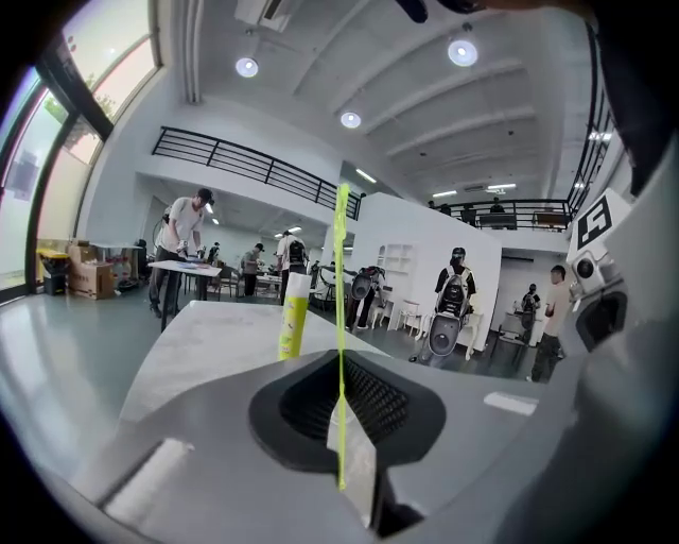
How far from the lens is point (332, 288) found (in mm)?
3730

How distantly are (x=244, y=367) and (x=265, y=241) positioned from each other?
821.3 centimetres

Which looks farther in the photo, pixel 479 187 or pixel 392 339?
pixel 479 187

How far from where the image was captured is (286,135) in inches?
145.16

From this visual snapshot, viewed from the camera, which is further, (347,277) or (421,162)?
(421,162)

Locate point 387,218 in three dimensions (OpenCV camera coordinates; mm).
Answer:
(1293, -1436, 4125)

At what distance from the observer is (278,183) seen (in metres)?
3.842

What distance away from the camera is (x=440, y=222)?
3.034 meters

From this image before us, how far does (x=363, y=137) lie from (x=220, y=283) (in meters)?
6.566

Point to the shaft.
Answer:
(340, 320)

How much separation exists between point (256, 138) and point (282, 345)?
16.941 feet

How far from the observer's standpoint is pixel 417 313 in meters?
3.067

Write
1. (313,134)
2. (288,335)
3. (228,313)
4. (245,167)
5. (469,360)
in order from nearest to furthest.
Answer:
(288,335) < (228,313) < (469,360) < (245,167) < (313,134)

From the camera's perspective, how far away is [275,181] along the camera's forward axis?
376.7 cm

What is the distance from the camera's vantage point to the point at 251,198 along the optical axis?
3343 millimetres

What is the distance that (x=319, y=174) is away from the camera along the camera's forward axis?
450.1cm

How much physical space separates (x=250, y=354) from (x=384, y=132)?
6.912 m

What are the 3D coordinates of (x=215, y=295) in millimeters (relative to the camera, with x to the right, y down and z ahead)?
(-2596, 515, 2852)
